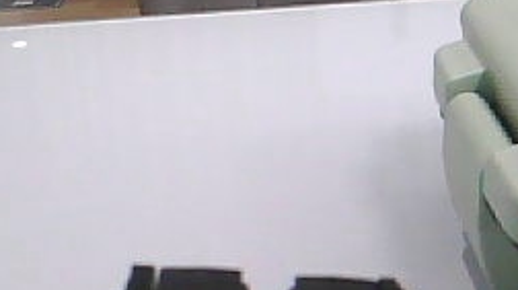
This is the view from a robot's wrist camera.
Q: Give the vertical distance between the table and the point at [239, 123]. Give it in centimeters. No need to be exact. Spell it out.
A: zero centimetres
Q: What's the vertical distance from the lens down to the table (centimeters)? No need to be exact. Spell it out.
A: twenty-six centimetres
